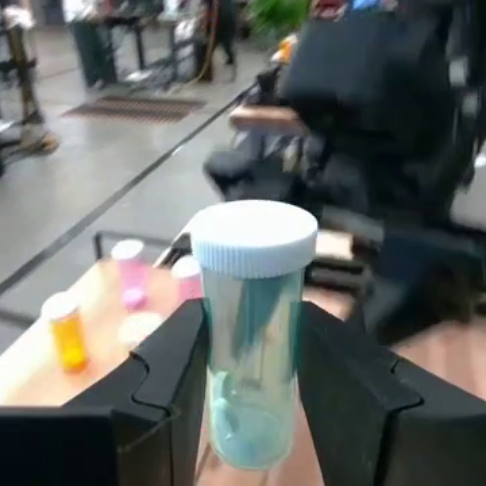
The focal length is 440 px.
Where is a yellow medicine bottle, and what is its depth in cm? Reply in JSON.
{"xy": [60, 311], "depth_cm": 32.8}
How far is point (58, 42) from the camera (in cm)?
594.3
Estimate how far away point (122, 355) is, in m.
0.368
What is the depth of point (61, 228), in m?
2.642
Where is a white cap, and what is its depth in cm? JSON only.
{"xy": [251, 235], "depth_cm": 9.0}
